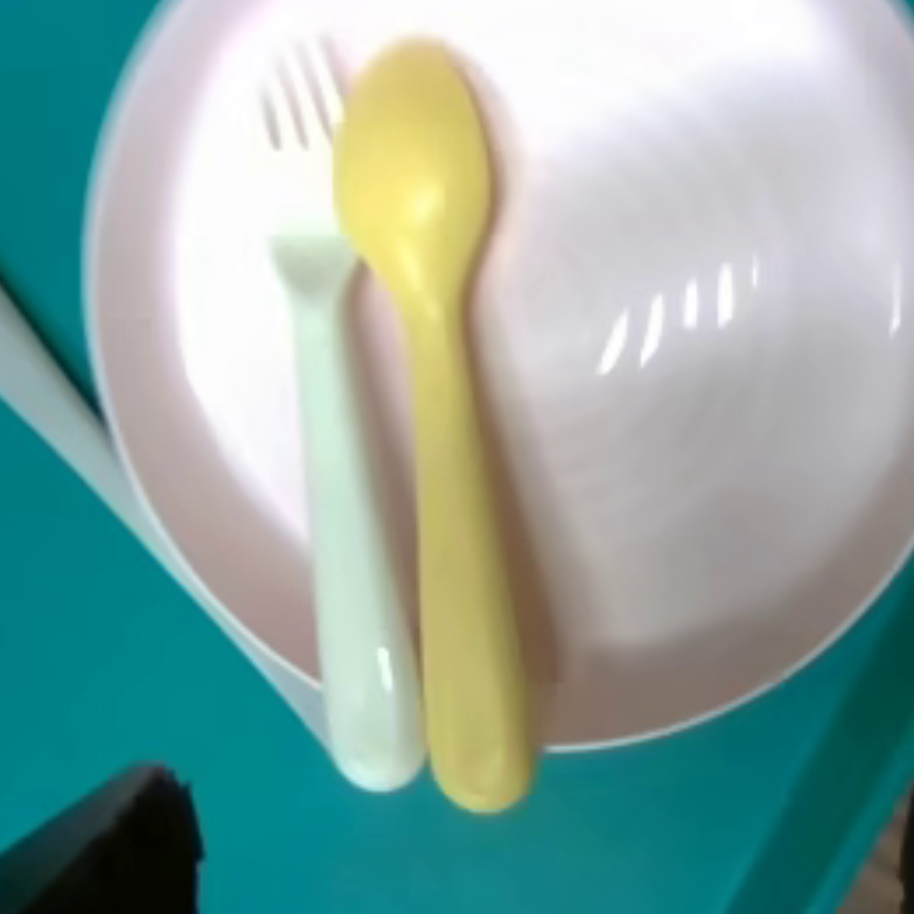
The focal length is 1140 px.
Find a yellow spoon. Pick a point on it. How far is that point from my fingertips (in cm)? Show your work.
Where the fingertips would meet: pixel (545, 829), depth ≈ 9.5 cm
Yellow spoon: pixel (411, 176), depth ≈ 23.8 cm
Forward = object depth - fingertip depth = 23.8 - 9.5 = 14.3 cm
Right of the fingertips ≈ -2.8 cm
Down from the fingertips ≈ -8.4 cm
Straight-line distance = √(forward² + right² + down²) = √(14.3² + (-2.8)² + (-8.4)²) = 16.8 cm
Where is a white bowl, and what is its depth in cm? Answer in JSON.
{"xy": [733, 313], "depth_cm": 23.1}
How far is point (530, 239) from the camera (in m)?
0.240
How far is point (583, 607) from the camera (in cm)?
24.8
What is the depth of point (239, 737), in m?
0.284
